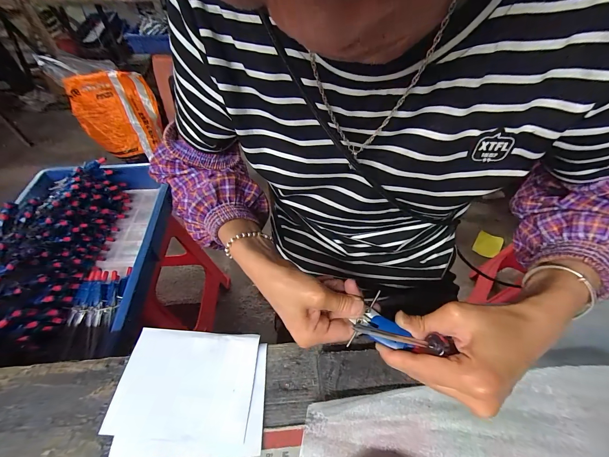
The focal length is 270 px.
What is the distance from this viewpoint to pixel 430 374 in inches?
8.02

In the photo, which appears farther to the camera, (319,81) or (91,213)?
(91,213)

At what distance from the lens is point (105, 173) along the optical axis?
1.860 feet

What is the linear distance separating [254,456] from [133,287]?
1.029 feet

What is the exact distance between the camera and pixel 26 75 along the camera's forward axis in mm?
1627

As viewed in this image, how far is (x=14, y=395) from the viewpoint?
0.843ft

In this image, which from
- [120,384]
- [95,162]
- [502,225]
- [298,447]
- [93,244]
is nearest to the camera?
[298,447]

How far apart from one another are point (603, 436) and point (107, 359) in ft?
1.467

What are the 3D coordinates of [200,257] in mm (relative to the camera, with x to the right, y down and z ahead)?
(-308, 85, 797)

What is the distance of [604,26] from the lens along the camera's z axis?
149mm

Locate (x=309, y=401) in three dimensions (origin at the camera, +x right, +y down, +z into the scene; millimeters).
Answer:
(5, 167, 259)

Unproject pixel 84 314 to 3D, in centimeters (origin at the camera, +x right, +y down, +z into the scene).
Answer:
(-35.4, 13.8, 43.4)

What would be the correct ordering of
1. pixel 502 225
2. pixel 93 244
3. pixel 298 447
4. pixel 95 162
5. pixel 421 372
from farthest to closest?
pixel 502 225
pixel 95 162
pixel 93 244
pixel 298 447
pixel 421 372

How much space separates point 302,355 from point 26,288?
42.1 cm

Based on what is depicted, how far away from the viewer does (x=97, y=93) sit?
1.154 meters

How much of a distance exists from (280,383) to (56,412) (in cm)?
20.6

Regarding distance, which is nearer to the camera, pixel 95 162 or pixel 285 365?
pixel 285 365

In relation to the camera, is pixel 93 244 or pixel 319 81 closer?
pixel 319 81

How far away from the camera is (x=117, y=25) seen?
1.881m

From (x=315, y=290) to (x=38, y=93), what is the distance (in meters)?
2.368

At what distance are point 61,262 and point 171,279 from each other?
0.548 m

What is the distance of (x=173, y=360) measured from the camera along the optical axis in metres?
0.280

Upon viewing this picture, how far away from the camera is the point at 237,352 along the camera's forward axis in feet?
0.928
